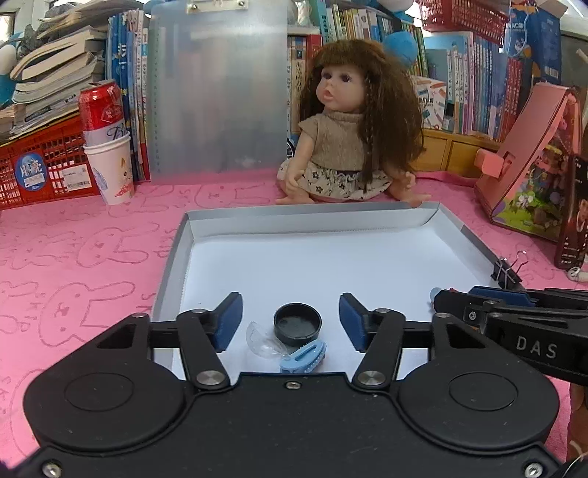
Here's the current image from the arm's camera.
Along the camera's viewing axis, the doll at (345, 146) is three hundred fifty-five millimetres out.
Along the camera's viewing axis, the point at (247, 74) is three hundred seventy-three millimetres out.
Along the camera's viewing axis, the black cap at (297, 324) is one hundred ninety-one millimetres out.
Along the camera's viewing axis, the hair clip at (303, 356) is one hundred sixty-six millimetres out.
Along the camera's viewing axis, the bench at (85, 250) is two hundred sixty millimetres out.
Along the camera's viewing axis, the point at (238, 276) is two hundred thirty-nine millimetres out.
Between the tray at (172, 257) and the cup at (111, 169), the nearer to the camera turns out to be the tray.
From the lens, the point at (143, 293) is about two hundred seventeen millimetres away.
